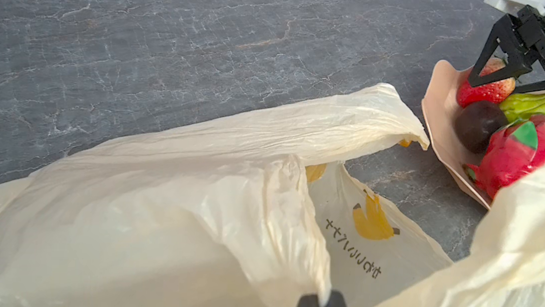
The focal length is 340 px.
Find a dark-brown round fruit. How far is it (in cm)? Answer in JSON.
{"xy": [482, 118], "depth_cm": 42.7}
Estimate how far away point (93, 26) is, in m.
0.436
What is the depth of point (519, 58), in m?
0.375
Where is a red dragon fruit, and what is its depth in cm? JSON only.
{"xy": [535, 141], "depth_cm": 35.6}
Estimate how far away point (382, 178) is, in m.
0.408
